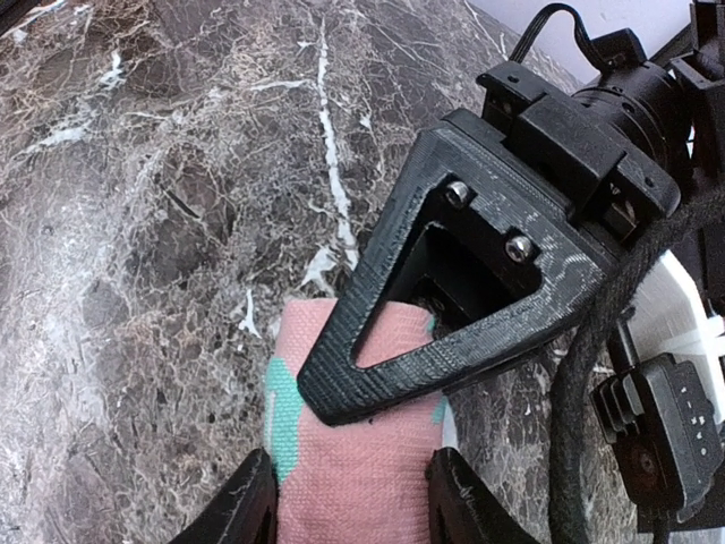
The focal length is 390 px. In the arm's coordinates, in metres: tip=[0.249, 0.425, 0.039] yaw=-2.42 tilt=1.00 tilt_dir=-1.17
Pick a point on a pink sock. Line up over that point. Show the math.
Pink sock: pixel (351, 476)
Where the gripper would land: (353, 469)
Error right in the picture ~ -0.006 m
Error up in the picture ~ -0.001 m
Picture right, in the arm's axes = (cos(yaw), sin(yaw)) = (cos(-2.42), sin(-2.42)) = (-0.751, -0.661)
Picture up, in the arm's axes = (-sin(yaw), cos(yaw)) = (0.661, -0.751)
Move = error right * picture right + error up * picture up = -0.006 * (-0.751, -0.661) + (-0.001) * (0.661, -0.751) = (0.004, 0.005) m
Goal = tip + move = (0.249, 0.425) + (0.004, 0.005) = (0.253, 0.430) m
Distance to move = sqrt(0.004**2 + 0.005**2) = 0.006 m
Lined up before the move (within 0.02 m)? 0.006 < 0.02, so yes
